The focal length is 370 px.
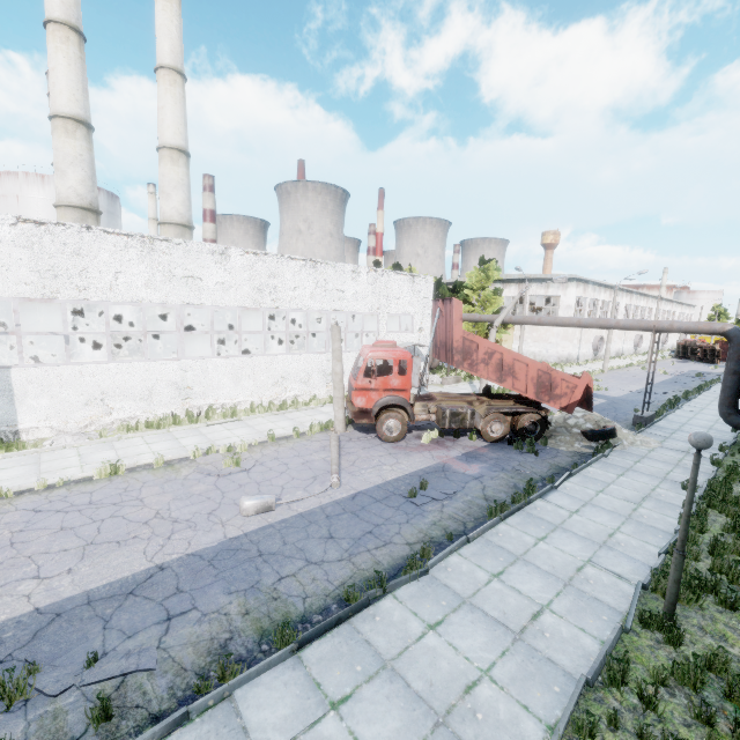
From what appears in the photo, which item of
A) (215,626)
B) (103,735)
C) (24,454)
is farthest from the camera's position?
(24,454)

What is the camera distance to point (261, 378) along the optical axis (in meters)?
19.5

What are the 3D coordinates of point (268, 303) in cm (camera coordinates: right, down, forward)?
(-523, -343, 1911)

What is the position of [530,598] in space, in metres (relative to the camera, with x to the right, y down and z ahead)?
(3.00, 4.27, 6.92)

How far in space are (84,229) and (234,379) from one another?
329 inches

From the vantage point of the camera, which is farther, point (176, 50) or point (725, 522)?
point (176, 50)

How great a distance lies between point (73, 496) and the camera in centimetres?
989

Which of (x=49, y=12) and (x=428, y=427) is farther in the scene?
(x=49, y=12)

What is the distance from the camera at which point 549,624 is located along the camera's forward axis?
20.9 feet

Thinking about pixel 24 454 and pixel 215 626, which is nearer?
pixel 215 626

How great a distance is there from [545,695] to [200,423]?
48.3 feet

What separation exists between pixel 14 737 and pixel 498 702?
6.04 meters

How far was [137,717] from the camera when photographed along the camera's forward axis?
4.68 m

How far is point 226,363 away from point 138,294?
15.5 ft

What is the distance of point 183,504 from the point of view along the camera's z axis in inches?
382

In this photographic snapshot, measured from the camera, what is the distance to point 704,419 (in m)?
21.0

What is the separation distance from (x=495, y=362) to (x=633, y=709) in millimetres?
10910

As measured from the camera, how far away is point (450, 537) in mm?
8633

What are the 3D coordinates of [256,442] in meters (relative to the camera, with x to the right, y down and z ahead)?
(-4.34, 2.76, 14.11)

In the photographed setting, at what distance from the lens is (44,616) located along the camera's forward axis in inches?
241

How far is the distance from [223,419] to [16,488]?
778 centimetres

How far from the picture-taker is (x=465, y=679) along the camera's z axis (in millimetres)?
5352

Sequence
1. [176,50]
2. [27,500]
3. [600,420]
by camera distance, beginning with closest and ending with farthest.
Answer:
[27,500] → [600,420] → [176,50]
